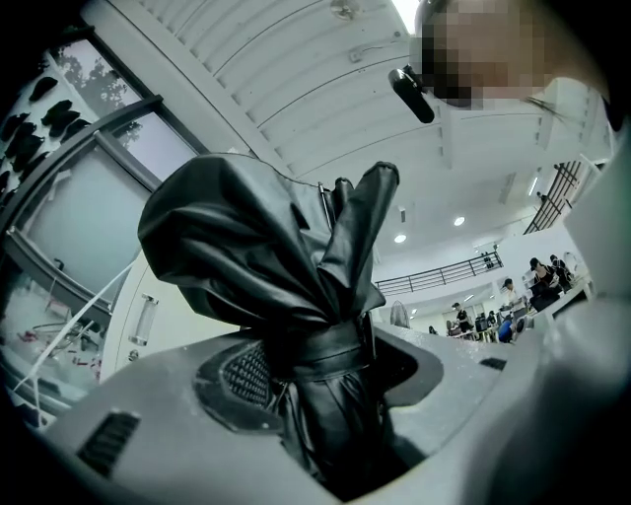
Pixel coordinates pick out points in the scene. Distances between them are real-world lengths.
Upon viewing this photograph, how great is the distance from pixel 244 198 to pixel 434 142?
2181mm

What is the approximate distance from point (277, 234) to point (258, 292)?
0.032 metres

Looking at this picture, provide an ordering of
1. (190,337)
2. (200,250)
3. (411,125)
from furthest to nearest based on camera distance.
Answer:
(411,125) → (190,337) → (200,250)

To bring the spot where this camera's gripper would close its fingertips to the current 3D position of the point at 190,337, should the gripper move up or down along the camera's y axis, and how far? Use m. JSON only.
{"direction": "down", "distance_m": 0.159}

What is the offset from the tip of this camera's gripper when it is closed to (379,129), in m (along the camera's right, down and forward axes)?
(0.638, -1.310, 1.104)

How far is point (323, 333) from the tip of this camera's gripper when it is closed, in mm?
32

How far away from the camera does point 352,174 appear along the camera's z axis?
1684 millimetres

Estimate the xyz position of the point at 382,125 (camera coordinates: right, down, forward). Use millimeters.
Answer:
(669, -1282, 1176)

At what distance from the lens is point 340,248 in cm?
7.8

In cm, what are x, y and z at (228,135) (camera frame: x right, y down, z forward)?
(-79.1, -104.3, 102.2)

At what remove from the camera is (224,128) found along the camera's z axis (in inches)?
38.31

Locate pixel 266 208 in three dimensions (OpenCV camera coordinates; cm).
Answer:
(-2.6, -2.3, 7.6)

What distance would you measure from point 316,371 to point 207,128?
1.758 metres

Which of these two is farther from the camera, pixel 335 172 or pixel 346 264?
pixel 335 172

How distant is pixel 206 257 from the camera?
0.074 m

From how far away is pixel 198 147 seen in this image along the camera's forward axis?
3.355 feet

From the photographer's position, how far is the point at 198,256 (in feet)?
0.243

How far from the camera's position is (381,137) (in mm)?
1281

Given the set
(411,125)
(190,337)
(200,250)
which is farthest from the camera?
(411,125)

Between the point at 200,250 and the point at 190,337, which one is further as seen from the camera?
the point at 190,337

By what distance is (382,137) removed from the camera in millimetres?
1281

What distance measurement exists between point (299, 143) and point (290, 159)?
0.219 meters

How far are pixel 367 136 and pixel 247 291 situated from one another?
1.824 meters

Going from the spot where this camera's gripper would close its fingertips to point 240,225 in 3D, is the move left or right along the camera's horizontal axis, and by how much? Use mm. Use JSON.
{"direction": "left", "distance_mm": 51}

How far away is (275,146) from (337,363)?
1882 mm

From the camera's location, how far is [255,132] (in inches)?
48.22

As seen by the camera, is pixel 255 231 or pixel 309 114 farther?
pixel 309 114
